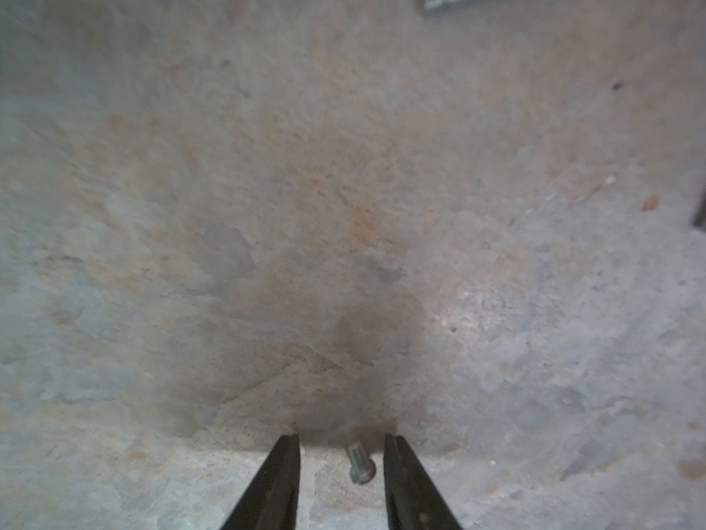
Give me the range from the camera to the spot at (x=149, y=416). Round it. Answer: 4 in, roughly.
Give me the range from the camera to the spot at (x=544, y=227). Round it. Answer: 3 in, roughly.
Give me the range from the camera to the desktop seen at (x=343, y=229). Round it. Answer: 3 in, roughly.
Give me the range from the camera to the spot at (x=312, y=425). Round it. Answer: 4 in, roughly.
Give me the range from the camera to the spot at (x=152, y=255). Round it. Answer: 3 in, roughly.
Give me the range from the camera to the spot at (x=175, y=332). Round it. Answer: 3 in, roughly.
